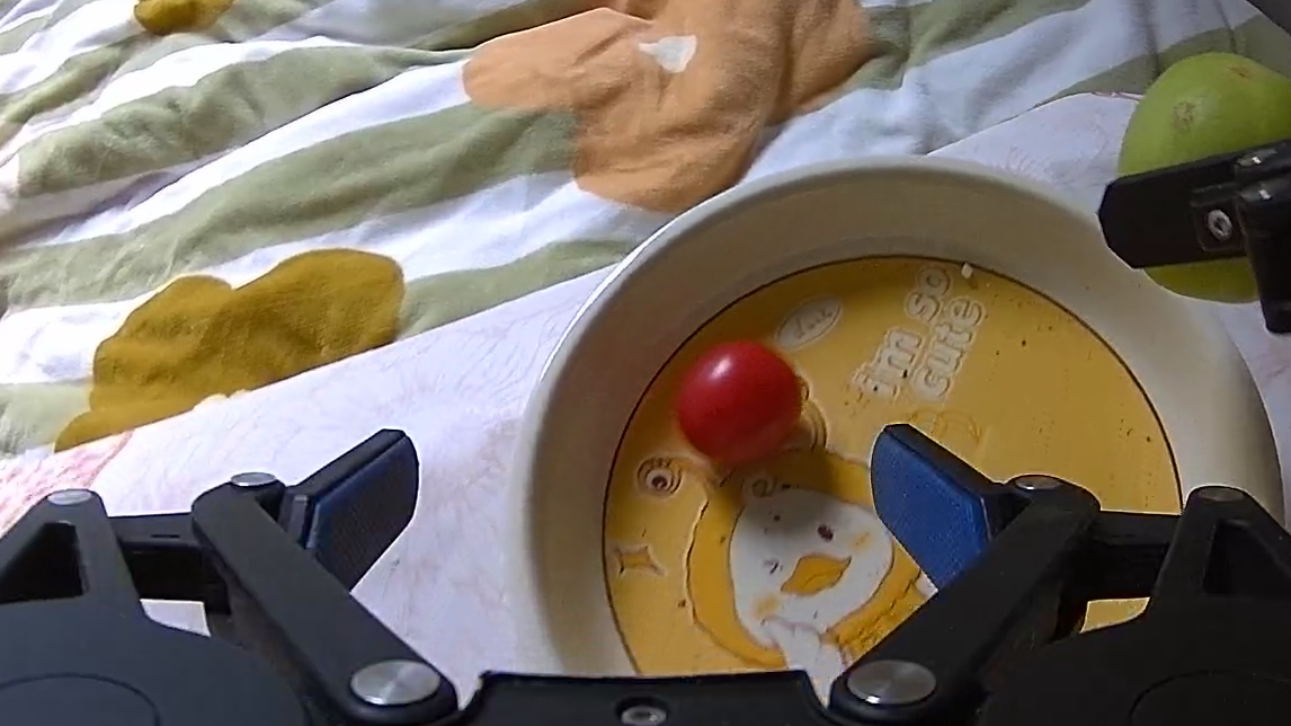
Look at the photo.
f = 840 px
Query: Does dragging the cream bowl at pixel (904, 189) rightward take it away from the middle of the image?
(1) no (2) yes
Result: 2
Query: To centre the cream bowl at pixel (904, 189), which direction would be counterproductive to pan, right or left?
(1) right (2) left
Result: 2
